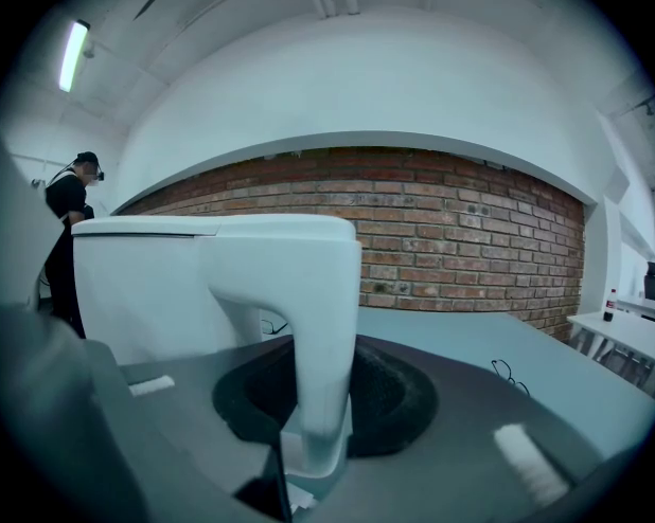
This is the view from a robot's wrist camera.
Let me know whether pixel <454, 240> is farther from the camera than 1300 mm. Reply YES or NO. NO
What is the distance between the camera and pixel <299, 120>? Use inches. Close to 20.3 in.
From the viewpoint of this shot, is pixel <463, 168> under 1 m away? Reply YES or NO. YES
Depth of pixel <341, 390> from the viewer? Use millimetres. That's 78 mm.
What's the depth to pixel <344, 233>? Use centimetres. It's roughly 6.8 cm from the lens.
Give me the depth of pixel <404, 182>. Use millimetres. Roughly 566 mm.
